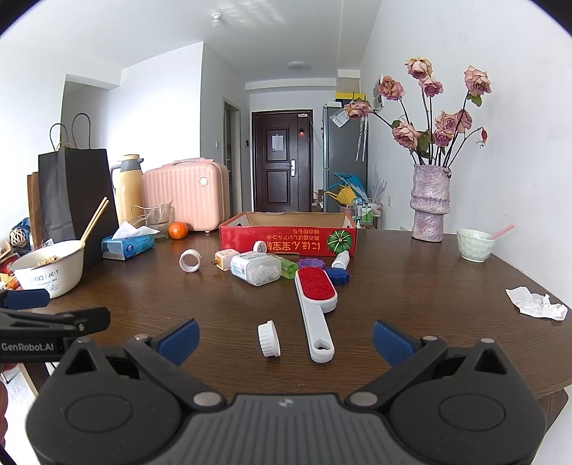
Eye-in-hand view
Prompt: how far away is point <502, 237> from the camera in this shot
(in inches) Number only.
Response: 23.8

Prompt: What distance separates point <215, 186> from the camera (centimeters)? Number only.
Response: 82.5

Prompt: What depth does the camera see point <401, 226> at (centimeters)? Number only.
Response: 175.4

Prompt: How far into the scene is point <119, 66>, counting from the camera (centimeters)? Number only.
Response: 246.2

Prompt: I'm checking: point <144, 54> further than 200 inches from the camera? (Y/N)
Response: N

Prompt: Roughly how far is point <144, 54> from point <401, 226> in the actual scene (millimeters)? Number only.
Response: 3712

